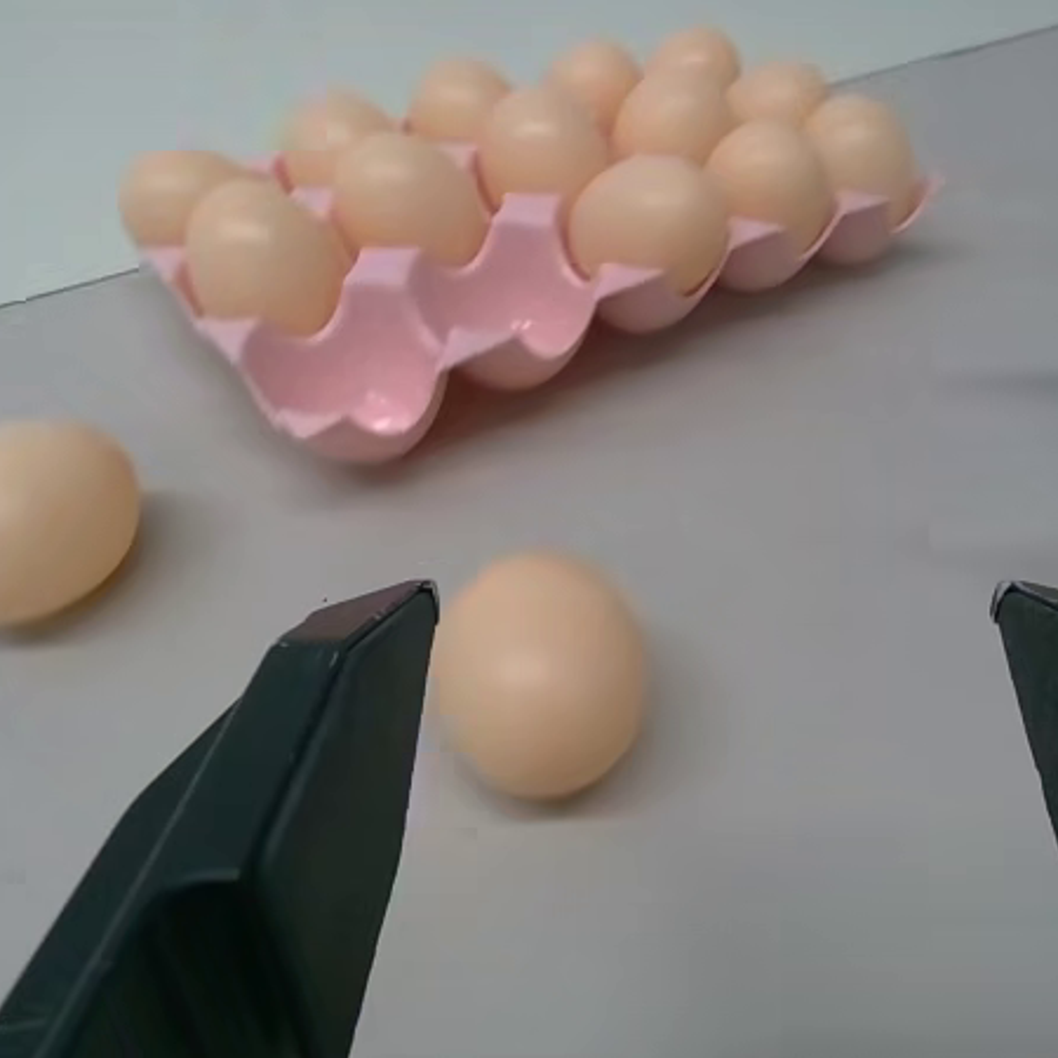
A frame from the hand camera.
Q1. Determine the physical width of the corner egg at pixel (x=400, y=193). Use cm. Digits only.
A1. 4.2

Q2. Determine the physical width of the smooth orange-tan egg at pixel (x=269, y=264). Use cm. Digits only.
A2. 4.0

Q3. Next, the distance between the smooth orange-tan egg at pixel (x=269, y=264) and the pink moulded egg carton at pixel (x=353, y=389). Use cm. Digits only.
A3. 3.8

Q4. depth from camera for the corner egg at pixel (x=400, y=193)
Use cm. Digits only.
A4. 24.9

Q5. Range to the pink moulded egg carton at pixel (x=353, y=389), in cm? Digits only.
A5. 23.7

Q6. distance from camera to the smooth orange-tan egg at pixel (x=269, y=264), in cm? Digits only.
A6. 23.4

